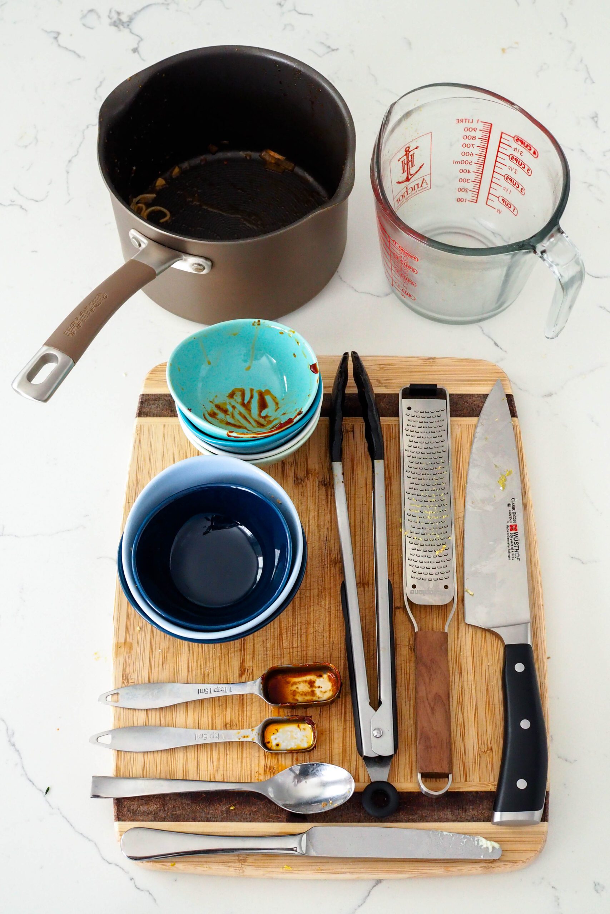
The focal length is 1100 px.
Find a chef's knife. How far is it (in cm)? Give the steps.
Location: (504, 608)
Edge pixels: (493, 388), (526, 823)
Span in the image = √((526 - 493)² + (823 - 388)²) = 436 px
Physical span ≈ 31.7 cm
Distance = focal length × physical span / span in the image = 1100 × 31.7 / 436 = 80.0 cm
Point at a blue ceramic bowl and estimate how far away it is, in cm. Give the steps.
Location: (187, 633)
Edge pixels: (134, 608), (292, 601)
Span in the image = √((292 - 134)² + (608 - 601)²) = 158 px
Physical span ≈ 10.4 cm
Distance = focal length × physical span / span in the image = 1100 × 10.4 / 158 = 72.4 cm
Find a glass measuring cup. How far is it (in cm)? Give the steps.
Location: (471, 206)
Edge pixels: (425, 87), (548, 337)
Span in the image = √((548 - 425)² + (337 - 87)²) = 279 px
Physical span ≈ 22.3 cm
Distance = focal length × physical span / span in the image = 1100 × 22.3 / 279 = 87.9 cm
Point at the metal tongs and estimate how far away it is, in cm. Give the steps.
Location: (365, 714)
Edge pixels: (354, 352), (380, 816)
Span in the image = √((380 - 354)² + (816 - 352)²) = 465 px
Physical span ≈ 32.5 cm
Distance = focal length × physical span / span in the image = 1100 × 32.5 / 465 = 76.9 cm
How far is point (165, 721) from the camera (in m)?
0.788
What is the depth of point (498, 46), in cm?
101.3
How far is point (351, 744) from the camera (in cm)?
78.0
